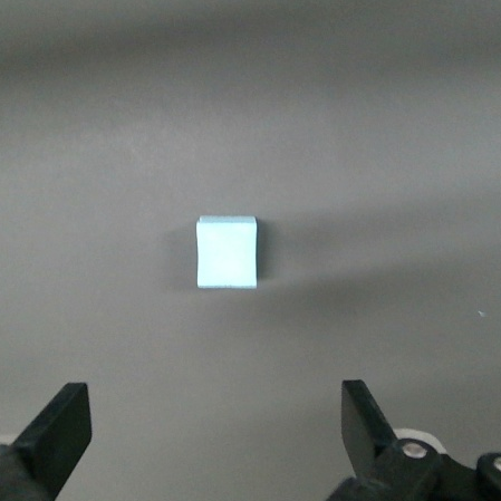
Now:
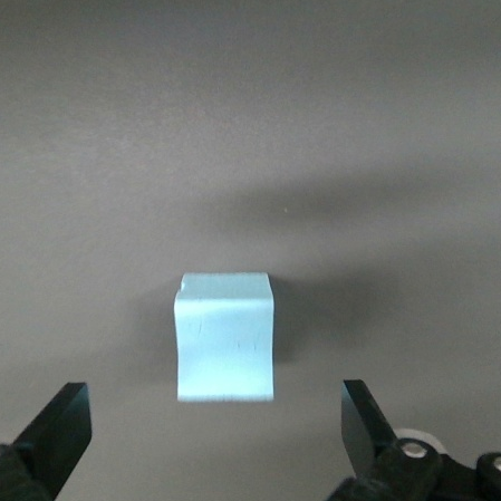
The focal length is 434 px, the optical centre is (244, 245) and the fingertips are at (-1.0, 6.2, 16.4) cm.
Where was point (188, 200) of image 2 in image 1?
[203, 169]
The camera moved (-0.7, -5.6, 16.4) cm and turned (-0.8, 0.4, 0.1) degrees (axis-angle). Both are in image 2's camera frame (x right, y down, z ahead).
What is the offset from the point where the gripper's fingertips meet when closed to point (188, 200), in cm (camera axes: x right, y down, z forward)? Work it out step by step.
Same point in image 1: (203, 169)
Lens distortion: small
Corrected for the turn = (203, 169) rotated by (0.8, -0.4, -0.1) degrees = (200, 163)
Parallax in y = 163 - 200 = -37 px
Pixels from centre = 163 - 245 = -82 px
Depth = (focal length × move down - pixels from centre × move ahead) / parallax = (434 × (-5.6) - (-82) × 16.4) / (-37) = (-2430.4 - (-1344.8)) / (-37) = -1085.6 / (-37) = 29.3 cm
Right of the camera = (x - centre x) × depth / focal length = (188 - 244) × 29.3 / 434 = -3.8 cm
Down from the camera = (y - centre y) × depth / focal length = (200 - 245) × 29.3 / 434 = -3.0 cm
From the fingertips = (right, down, depth) - fingertips = (-3.8, -3.0, 29.3) - (-1.0, 6.2, 16.4) = (-2.8, -9.2, 12.9) cm
Between the fingers? no
